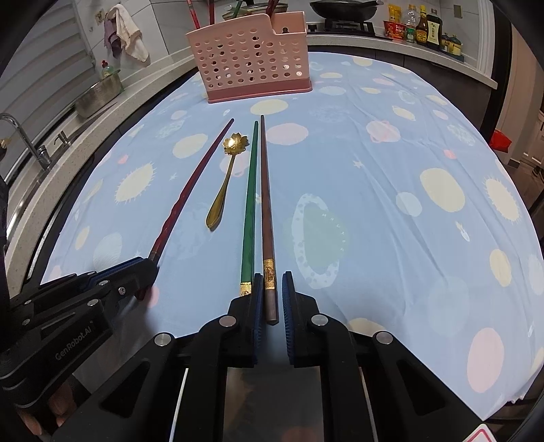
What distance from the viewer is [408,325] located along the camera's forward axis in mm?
96

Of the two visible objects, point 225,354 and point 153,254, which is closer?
point 225,354

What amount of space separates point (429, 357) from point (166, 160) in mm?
315

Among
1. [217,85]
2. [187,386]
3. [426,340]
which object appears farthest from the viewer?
[217,85]

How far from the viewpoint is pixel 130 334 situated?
11.6 cm

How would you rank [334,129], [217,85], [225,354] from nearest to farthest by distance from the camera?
1. [225,354]
2. [334,129]
3. [217,85]

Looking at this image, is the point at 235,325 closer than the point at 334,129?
Yes

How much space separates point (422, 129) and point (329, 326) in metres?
0.265

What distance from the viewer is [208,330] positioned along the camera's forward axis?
71mm

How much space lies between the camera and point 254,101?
281mm

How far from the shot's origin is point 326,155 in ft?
0.606

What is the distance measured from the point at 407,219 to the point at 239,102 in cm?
29.2

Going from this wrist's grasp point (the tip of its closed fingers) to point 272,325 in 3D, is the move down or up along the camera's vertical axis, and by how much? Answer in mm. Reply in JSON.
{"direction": "down", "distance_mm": 19}

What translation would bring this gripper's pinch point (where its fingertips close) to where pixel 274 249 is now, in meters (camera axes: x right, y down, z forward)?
(0.000, -0.023, 0.011)

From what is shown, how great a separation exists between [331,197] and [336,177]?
23 millimetres

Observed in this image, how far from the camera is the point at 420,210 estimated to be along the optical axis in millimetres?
137

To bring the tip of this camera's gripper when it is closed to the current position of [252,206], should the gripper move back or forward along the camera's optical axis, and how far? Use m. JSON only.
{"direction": "forward", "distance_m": 0.034}

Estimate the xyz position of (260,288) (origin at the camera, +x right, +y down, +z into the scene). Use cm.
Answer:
(-0.7, 3.1, 10.8)

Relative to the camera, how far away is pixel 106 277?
3.94 inches

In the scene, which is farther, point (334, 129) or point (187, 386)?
point (334, 129)

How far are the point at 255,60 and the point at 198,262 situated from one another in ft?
0.985

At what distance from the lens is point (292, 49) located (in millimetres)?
227

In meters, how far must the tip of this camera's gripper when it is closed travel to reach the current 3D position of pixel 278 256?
0.020

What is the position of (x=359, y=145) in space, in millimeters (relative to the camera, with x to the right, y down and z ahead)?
(87, -84, 189)

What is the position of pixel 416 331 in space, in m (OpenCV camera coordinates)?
(0.085, 0.061, 0.093)

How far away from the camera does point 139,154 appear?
25.6 cm

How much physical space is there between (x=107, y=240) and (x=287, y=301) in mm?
199
